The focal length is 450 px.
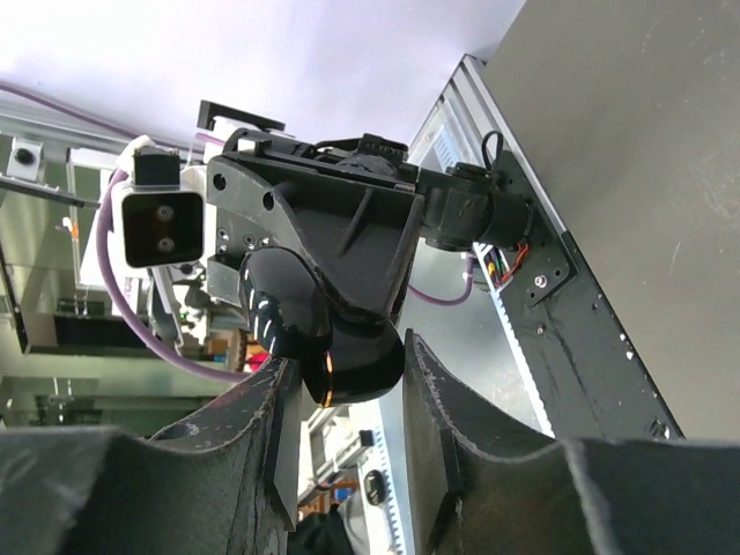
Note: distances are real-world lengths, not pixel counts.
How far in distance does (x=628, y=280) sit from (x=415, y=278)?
37.4 cm

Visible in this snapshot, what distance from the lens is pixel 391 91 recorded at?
2.336 ft

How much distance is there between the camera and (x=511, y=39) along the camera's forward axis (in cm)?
58.7

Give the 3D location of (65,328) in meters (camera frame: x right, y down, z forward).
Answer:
(-2.940, 0.461, 4.328)

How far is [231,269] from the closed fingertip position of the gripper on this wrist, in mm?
99

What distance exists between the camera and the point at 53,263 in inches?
159.97

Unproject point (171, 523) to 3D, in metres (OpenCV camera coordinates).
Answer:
(-0.013, 0.016, 0.030)

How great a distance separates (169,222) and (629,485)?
24.4cm

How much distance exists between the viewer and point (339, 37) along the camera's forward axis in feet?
2.063

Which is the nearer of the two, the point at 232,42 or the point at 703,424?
the point at 703,424

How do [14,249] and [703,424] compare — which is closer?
[703,424]

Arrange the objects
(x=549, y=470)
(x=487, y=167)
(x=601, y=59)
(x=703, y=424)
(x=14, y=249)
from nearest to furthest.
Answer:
(x=549, y=470) < (x=703, y=424) < (x=601, y=59) < (x=487, y=167) < (x=14, y=249)

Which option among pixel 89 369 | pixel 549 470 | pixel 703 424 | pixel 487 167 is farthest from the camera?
pixel 89 369

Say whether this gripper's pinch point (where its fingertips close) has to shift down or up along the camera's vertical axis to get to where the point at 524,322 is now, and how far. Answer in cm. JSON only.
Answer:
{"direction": "down", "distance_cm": 2.6}

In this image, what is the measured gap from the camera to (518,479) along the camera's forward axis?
32 mm

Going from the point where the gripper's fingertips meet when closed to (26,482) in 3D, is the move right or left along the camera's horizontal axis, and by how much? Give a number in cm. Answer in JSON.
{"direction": "left", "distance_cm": 2.0}

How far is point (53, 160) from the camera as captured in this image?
686 mm

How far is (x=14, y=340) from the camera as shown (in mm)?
4192

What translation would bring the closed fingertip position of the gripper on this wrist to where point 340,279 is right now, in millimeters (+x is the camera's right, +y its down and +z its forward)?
(-6, -21, 3)

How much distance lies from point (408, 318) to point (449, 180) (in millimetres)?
336

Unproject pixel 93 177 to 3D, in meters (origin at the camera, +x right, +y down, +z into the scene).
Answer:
(-0.451, -0.169, 0.731)

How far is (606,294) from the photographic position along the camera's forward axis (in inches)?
16.64

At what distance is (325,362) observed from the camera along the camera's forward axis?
113mm

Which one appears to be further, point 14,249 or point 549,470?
point 14,249

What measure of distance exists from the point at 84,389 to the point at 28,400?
47.9 cm

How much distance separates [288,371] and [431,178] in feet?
1.204

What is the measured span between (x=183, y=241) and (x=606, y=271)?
0.372 m
